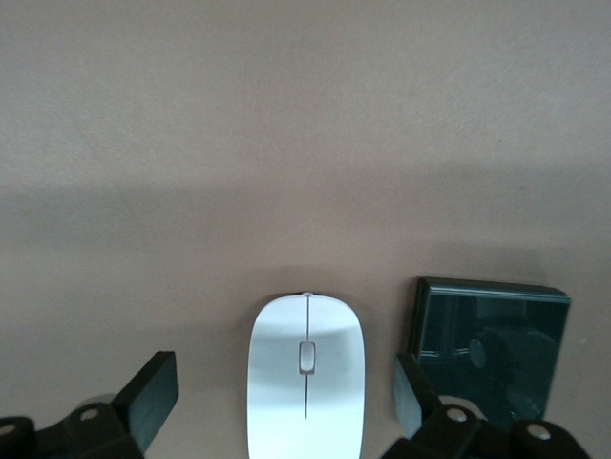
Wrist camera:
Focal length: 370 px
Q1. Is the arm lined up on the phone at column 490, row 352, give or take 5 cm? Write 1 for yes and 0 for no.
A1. 0

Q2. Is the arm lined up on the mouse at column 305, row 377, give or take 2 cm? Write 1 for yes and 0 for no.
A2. 1

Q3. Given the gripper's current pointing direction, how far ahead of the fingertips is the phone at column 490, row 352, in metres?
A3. Still 0.016 m.

